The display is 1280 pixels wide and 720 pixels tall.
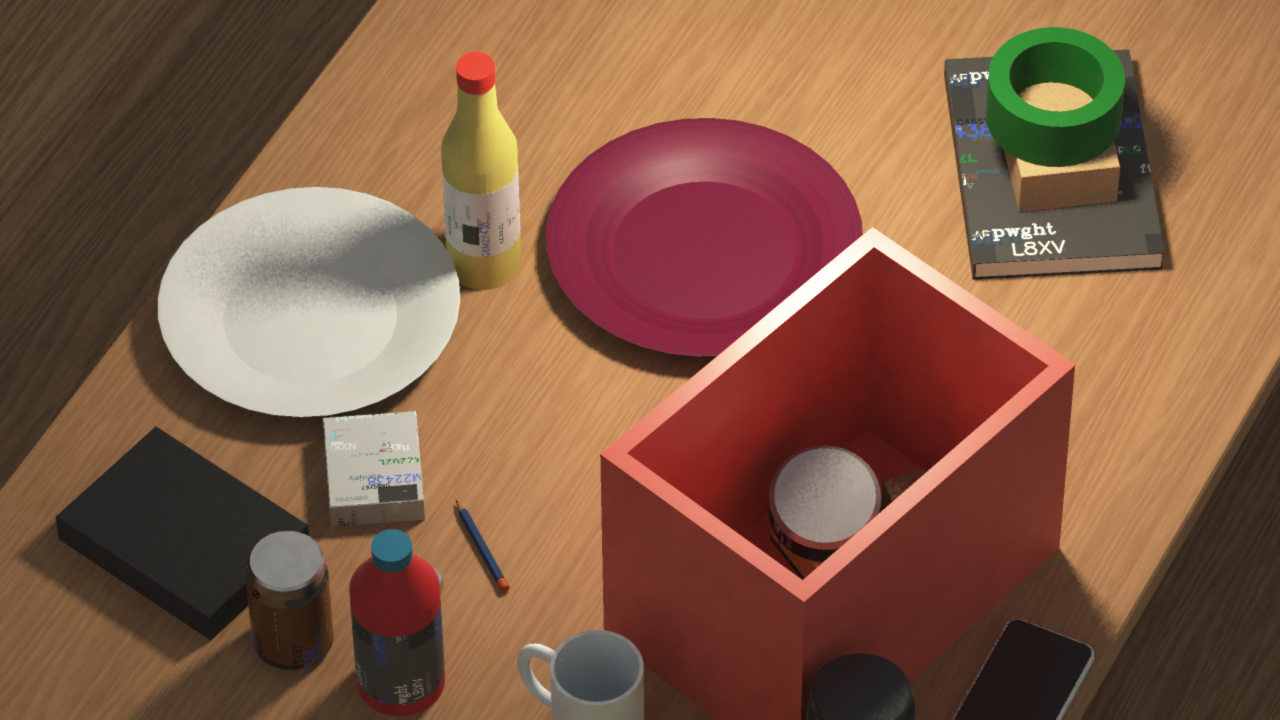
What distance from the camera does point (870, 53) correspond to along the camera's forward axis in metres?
4.449

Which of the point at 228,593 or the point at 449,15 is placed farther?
the point at 449,15

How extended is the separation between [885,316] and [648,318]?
0.259 metres

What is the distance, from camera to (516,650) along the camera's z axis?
4.052 metres

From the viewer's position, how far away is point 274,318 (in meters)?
4.262

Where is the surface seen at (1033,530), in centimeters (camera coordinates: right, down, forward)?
(29.9, 13.0, 405.4)

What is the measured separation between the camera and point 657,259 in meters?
4.299

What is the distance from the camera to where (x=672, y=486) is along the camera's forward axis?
12.704ft

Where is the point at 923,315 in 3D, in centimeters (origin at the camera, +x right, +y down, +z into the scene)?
(21.4, -3.4, 402.7)

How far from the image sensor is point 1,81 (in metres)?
5.286

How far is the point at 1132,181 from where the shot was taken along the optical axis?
14.199 feet

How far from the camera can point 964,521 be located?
394.4 cm

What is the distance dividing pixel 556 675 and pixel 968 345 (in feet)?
1.307

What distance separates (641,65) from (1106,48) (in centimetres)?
40.2

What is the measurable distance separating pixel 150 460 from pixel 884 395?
57.2cm

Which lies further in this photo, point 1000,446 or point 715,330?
point 715,330

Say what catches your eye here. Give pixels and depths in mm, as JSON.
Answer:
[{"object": "box", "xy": [373, 469], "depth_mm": 4134}]
